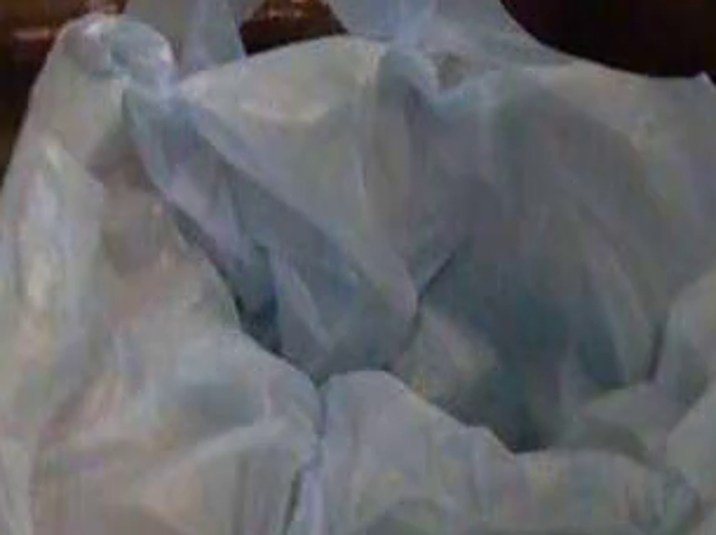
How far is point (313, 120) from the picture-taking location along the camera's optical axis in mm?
302

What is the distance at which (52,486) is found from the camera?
22.0 centimetres

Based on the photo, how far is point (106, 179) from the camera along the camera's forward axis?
10.58 inches

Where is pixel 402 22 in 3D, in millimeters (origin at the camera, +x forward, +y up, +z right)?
(348, 81, 20)

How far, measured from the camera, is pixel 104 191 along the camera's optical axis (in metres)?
0.265

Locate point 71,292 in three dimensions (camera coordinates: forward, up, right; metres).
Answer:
(0.245, -0.006, -0.091)

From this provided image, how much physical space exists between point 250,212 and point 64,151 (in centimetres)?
6.7

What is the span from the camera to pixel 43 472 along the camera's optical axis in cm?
22.2

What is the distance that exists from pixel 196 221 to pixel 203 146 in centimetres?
2.3

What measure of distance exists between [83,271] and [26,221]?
21mm

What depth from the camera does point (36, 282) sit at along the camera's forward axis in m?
0.242

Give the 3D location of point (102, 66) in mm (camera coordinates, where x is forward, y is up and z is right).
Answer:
(276, 52, -90)

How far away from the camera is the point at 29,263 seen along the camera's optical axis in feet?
0.798

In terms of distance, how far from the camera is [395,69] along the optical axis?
1.035 ft

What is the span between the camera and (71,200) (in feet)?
0.843
